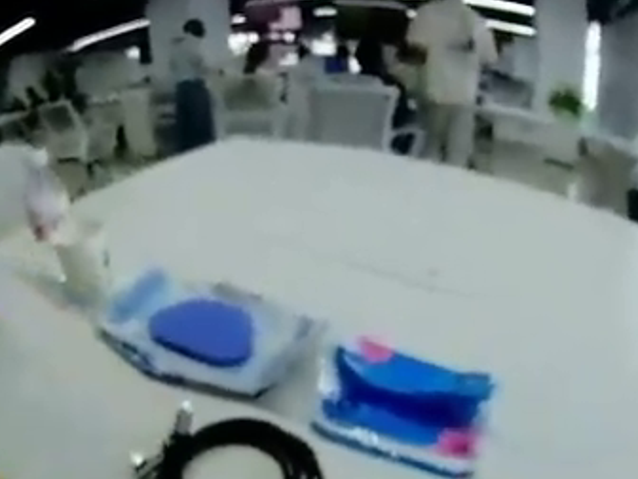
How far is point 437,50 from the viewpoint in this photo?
7.331ft

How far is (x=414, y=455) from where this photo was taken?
0.25 meters

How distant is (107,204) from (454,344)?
666 millimetres

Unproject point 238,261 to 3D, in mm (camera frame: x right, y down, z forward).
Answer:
(-101, 27, 498)

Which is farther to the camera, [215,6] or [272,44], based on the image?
[215,6]

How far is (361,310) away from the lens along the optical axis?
412 mm

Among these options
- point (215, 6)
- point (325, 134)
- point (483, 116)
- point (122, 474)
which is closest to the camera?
point (122, 474)

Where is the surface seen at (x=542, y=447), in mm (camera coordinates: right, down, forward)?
(189, 152, 257)

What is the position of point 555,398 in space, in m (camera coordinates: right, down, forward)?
(0.226, 0.130, 0.305)

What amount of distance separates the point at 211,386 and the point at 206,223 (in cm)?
34.6

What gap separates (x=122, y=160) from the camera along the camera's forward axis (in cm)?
381.5

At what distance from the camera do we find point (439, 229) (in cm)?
61.4

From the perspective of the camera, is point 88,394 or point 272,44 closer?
point 88,394

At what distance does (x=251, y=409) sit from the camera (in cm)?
28.6

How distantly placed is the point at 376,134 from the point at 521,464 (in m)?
1.67

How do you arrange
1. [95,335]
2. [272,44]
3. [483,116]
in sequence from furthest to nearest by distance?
[272,44] → [483,116] → [95,335]

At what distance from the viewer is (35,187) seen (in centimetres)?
39.6

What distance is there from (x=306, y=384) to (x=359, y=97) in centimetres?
151.8

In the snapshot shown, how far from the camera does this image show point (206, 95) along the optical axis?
3.23m

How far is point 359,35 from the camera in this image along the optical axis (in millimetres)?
2994

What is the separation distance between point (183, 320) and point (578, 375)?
40.5cm

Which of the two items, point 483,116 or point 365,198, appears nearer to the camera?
point 365,198

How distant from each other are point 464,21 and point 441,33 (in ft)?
0.62
